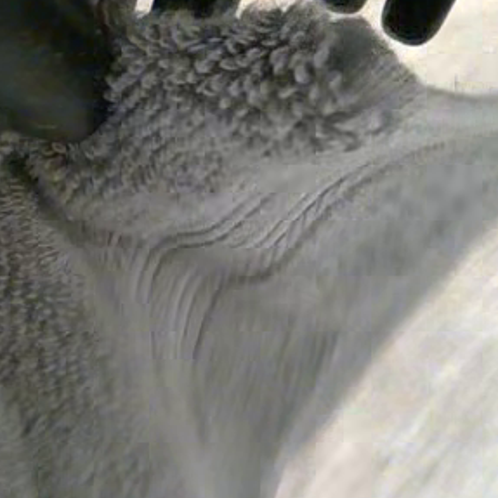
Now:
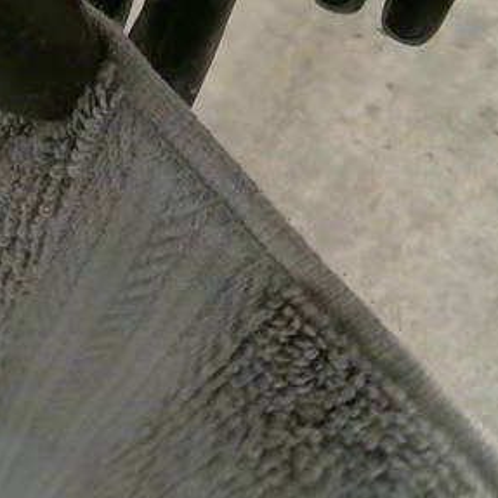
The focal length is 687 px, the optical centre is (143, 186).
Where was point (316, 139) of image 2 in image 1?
[450, 315]
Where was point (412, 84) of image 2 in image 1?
out of view
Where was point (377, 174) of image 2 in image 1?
out of view
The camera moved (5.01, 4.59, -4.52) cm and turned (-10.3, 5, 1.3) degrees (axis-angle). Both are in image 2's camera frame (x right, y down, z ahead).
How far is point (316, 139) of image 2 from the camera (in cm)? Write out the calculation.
Same point in image 1: (450, 315)
Lens distortion: small
Without the rotation = (450, 315) rotated by (10.3, -5, -1.3) degrees = (378, 182)
Shift in x = 378 - 316 = 62 px
Pixels from centre = 378 - 143 = 235 px
Depth = (focal length * move right - pixels from centre * move ahead) / shift = (687 * 5.01 - 235 * (-4.52)) / 62 = (3441.87 - (-1062.2)) / 62 = 4504.07 / 62 = 72.6 cm
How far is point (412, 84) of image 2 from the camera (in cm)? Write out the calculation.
Same point in image 1: out of view, so can't triangulate
Depth by eye ≈ 67.1 cm
